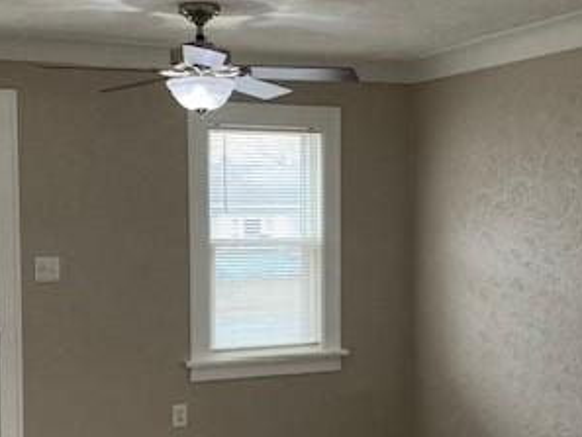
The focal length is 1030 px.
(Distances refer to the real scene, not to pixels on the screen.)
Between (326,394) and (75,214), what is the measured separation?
1.78m

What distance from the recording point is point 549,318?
16.0 feet

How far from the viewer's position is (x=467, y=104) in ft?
18.1

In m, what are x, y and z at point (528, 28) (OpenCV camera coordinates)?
(1.13, -0.90, 4.89)

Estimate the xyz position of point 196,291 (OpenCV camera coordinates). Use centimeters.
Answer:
(-51, 40, 562)

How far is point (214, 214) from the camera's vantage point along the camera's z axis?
5679 mm

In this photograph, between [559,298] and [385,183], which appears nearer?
[559,298]

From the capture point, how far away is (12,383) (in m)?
5.25

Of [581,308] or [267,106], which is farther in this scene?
[267,106]

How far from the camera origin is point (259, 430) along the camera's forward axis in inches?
228

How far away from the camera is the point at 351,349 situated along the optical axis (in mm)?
6001

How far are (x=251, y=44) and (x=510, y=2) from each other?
1.56 m

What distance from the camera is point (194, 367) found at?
221 inches

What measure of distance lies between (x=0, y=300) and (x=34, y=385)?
18.5 inches

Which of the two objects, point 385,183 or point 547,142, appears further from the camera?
point 385,183

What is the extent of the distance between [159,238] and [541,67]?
217 centimetres

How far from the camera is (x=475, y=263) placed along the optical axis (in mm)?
5500

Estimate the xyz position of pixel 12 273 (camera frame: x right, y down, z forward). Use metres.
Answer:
(-1.40, 0.28, 5.25)

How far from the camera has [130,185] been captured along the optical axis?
5478mm

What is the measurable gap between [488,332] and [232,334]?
143cm

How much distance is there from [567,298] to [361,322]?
1584mm
